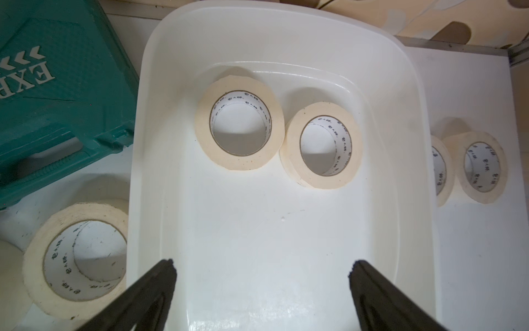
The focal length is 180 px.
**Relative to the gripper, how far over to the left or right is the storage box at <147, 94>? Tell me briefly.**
About 0.107 metres to the left, I think.

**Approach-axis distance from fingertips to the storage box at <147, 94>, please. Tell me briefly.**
0.117 metres forward.

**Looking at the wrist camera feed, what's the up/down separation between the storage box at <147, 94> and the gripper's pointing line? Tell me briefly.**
Nudge it 0.065 metres up.

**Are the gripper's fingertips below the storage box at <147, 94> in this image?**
Yes.

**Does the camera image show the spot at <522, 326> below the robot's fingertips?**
Yes.

